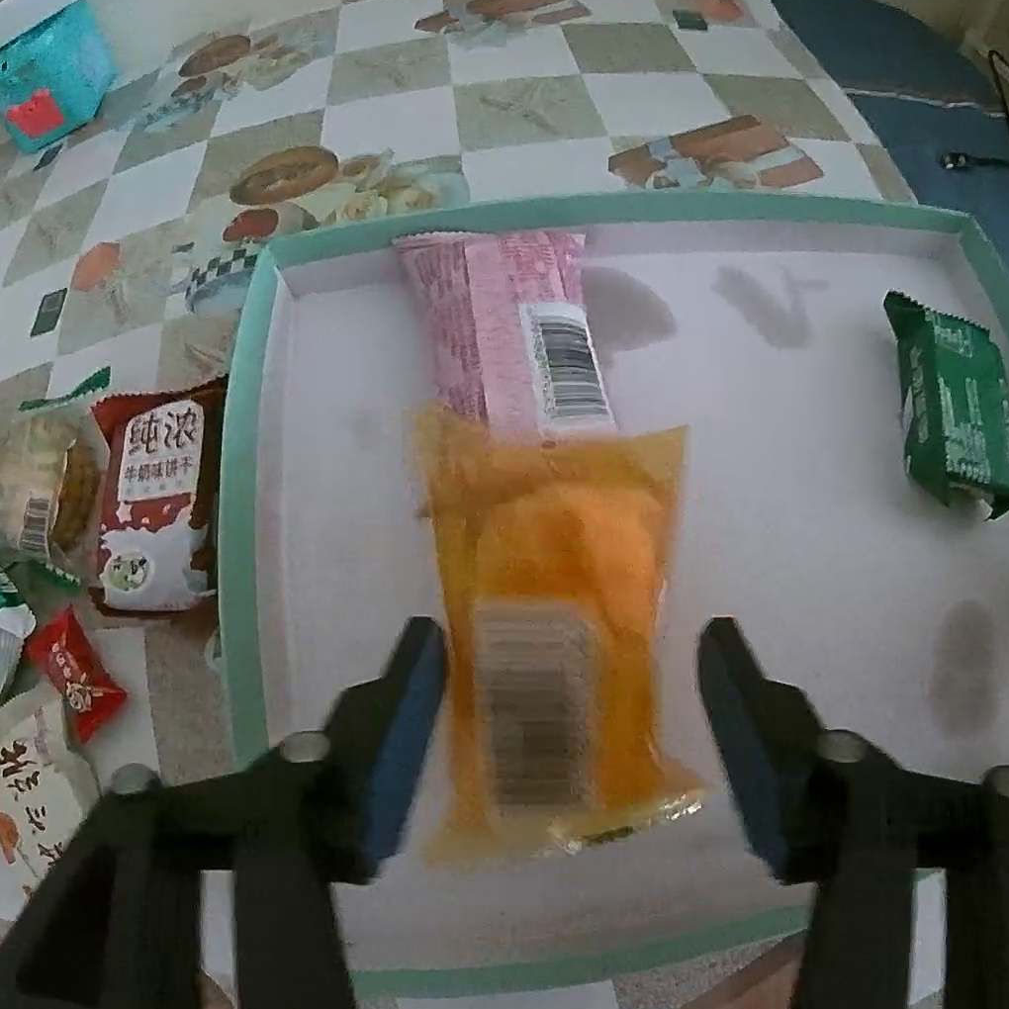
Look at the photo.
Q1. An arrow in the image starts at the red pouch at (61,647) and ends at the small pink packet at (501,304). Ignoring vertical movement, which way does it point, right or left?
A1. right

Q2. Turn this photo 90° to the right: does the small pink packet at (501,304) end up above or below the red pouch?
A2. below

